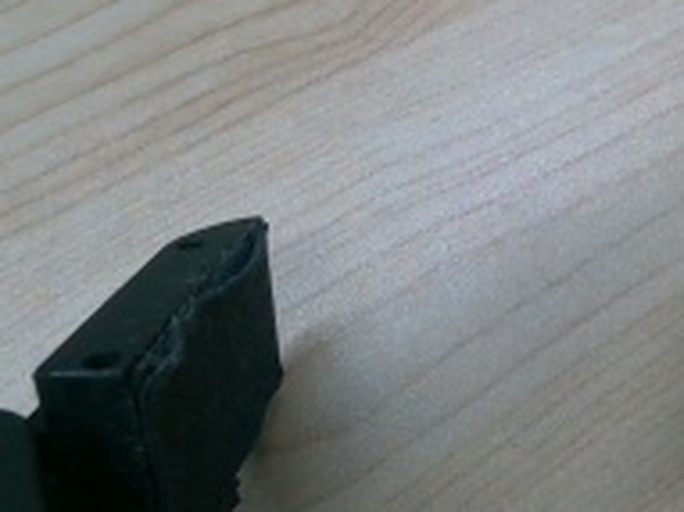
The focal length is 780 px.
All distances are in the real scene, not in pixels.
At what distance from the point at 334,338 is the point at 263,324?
1.9 centimetres

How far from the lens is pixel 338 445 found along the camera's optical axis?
0.332ft

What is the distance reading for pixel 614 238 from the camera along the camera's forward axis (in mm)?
109

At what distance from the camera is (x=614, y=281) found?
106mm

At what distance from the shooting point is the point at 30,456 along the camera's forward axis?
2.62 inches

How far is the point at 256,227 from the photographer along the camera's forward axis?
94 millimetres

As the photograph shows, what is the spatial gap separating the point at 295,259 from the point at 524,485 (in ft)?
0.150

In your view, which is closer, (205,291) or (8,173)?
(205,291)

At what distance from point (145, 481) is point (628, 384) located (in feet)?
0.203

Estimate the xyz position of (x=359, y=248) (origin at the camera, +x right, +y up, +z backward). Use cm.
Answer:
(0.3, 0.1, -11.4)

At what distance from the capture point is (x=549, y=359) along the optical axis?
0.102 meters

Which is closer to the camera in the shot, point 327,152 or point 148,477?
point 148,477

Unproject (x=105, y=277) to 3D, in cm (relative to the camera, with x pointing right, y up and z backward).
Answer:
(-3.3, -0.3, -11.9)

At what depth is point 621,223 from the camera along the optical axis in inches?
4.32

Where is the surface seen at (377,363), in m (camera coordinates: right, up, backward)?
(0.005, -0.015, -0.106)

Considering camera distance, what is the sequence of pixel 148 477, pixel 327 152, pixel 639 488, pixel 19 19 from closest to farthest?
pixel 148 477 < pixel 639 488 < pixel 327 152 < pixel 19 19

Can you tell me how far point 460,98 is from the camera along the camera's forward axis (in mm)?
124

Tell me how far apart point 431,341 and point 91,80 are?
0.073 m

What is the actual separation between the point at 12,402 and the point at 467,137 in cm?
7.4

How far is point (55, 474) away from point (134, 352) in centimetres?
1.2

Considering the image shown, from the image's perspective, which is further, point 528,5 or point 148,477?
point 528,5

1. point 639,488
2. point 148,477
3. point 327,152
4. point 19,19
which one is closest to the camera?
point 148,477

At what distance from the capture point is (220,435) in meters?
0.081
